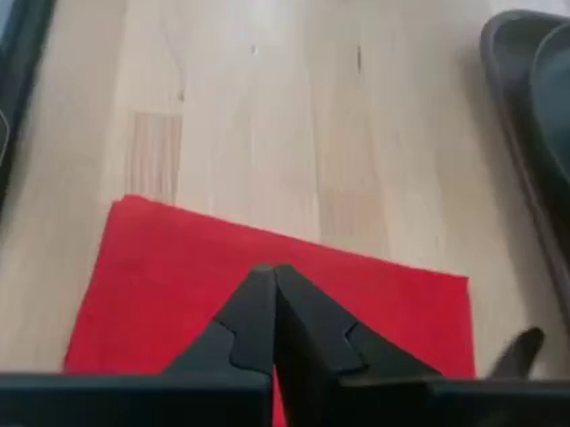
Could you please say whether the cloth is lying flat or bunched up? The cloth is lying flat on the surface.
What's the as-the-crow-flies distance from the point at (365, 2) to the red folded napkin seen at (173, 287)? 12.1 inches
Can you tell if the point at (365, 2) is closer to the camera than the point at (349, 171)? no
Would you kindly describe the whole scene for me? A robot's black gripper is seen from above a light wooden surface, with a red cloth lying beneath it. Part of a dark, rounded tray or pan-like object shows at the right edge, and another dark object is partly visible at the upper left.
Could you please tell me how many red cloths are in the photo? Just one.
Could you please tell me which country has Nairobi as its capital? Nairobi is the capital of Kenya.
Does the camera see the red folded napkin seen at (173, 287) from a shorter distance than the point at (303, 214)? yes
